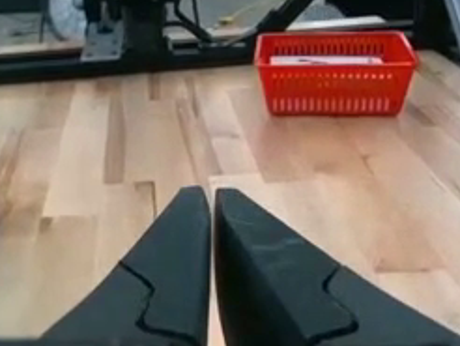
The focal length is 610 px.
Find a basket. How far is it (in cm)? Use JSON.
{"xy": [356, 86], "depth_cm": 66.4}
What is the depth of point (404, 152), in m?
0.596
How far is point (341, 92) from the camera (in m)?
0.669
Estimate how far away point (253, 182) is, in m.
0.563
